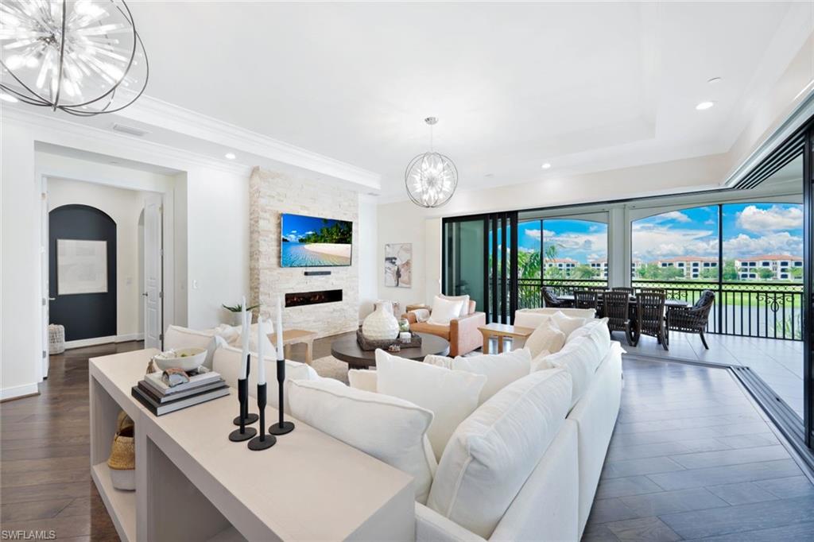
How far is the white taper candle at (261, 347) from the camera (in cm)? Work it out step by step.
Opposite edges: (262, 317), (261, 385)
Physical span ≈ 21.0 cm
Span in the image = √((262 - 261)² + (385 - 317)²) = 68 px
Focal length ≈ 340 px
Distance = focal length · physical span / span in the image = 340 · 21.0 / 68 = 105.0 cm
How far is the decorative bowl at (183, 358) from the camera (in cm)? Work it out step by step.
Opposite edges: (153, 360), (207, 355)
Physical span ≈ 24.5 cm
Span in the image = √((207 - 153)² + (360 - 355)²) = 54 px
Distance = focal length · physical span / span in the image = 340 · 24.5 / 54 = 154.3 cm
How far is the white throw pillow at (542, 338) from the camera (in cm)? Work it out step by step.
Opposite edges: (531, 359), (563, 333)
Physical span ≈ 32.2 cm
Span in the image = √((563 - 531)² + (359 - 333)²) = 41 px
Distance = focal length · physical span / span in the image = 340 · 32.2 / 41 = 267.0 cm
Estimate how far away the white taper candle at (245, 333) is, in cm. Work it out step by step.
Opposite edges: (246, 297), (242, 379)
Physical span ≈ 26.8 cm
Span in the image = √((246 - 242)² + (379 - 297)²) = 82 px
Distance = focal length · physical span / span in the image = 340 · 26.8 / 82 = 111.1 cm
